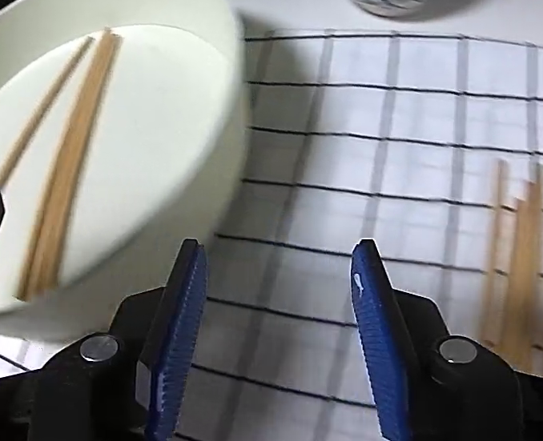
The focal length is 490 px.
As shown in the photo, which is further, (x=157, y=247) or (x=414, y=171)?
(x=414, y=171)

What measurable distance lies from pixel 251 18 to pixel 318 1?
0.058m

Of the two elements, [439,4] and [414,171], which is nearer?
[414,171]

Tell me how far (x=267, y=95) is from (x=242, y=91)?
0.077 meters

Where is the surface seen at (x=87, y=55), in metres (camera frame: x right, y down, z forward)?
(-0.152, -0.131, 0.367)

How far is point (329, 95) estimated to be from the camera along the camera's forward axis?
1.039ft

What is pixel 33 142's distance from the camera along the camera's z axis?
333mm

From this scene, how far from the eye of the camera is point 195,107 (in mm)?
312

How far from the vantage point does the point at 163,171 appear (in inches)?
11.52

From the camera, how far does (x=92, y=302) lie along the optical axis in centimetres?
21.8

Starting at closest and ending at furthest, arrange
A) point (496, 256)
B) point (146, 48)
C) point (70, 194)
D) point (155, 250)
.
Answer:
1. point (155, 250)
2. point (496, 256)
3. point (70, 194)
4. point (146, 48)

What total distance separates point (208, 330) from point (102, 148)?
0.464ft

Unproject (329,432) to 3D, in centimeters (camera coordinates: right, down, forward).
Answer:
(2.7, 10.4, 22.3)

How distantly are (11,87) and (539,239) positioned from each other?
41.5cm

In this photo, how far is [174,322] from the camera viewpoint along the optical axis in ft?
0.303

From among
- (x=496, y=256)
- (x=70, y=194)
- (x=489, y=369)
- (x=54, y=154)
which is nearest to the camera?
(x=489, y=369)

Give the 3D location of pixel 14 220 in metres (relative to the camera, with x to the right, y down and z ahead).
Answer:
(-0.171, 0.005, 0.299)

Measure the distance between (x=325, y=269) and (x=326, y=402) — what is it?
0.072 meters

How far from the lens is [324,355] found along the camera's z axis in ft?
0.793

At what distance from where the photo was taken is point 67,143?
31.9cm

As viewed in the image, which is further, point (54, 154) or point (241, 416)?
point (54, 154)

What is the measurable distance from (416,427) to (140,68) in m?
0.330

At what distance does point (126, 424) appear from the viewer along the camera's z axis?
7.0 centimetres
